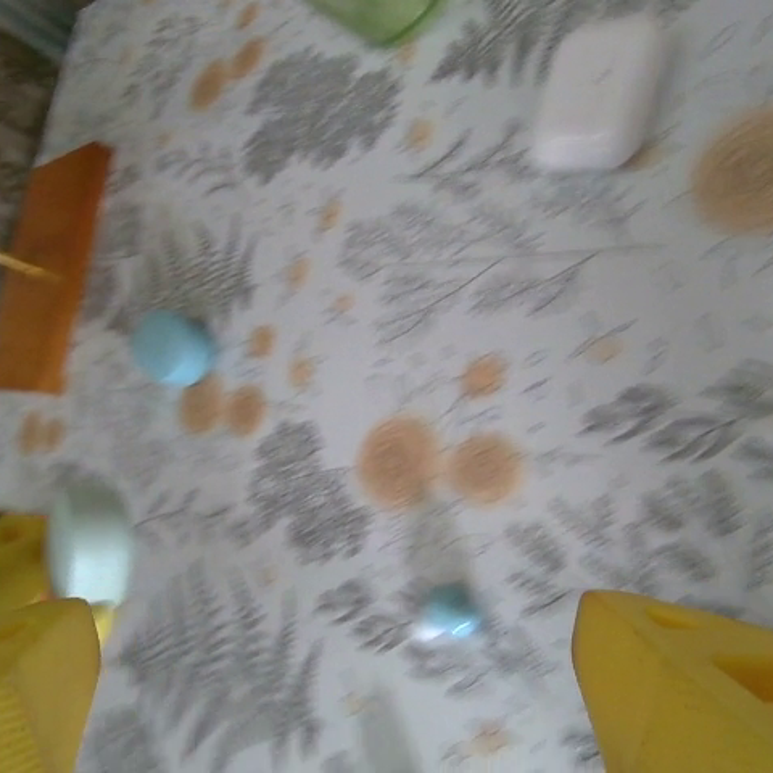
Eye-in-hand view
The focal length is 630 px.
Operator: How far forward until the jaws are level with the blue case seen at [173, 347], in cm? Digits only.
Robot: 27.0
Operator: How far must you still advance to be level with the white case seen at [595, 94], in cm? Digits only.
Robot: 18.9
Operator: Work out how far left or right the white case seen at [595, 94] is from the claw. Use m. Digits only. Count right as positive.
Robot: 0.101
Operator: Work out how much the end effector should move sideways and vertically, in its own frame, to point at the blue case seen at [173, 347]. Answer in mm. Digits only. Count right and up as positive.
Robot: (-89, -62)
